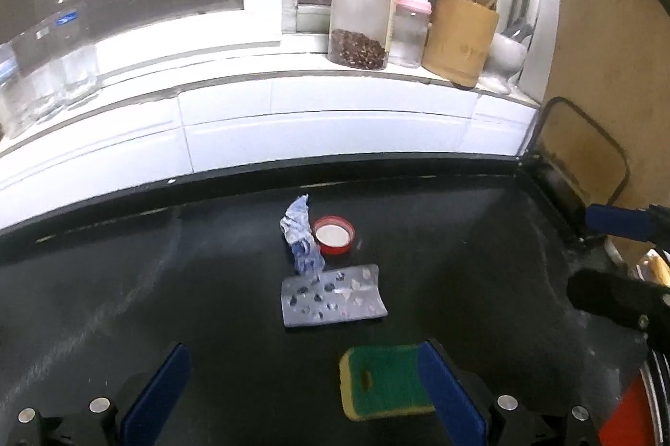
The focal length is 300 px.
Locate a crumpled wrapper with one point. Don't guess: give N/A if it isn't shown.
<302, 241>
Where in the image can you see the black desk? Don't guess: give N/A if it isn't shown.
<155, 296>
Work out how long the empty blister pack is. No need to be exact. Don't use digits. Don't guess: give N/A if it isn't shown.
one hundred seven millimetres
